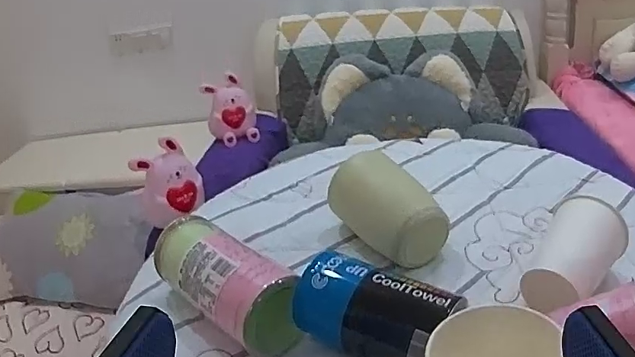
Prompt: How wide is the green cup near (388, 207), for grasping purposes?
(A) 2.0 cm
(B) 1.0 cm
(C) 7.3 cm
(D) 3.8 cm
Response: (C)

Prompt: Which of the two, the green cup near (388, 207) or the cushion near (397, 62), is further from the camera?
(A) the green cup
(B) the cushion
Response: (B)

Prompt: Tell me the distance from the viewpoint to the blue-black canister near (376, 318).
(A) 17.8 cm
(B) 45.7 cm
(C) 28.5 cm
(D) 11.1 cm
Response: (C)

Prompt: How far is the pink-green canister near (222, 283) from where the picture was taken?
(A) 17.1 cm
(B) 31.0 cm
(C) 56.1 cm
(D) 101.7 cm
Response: (B)

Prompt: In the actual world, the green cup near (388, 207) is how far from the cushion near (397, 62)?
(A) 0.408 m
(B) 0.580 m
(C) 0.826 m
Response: (C)

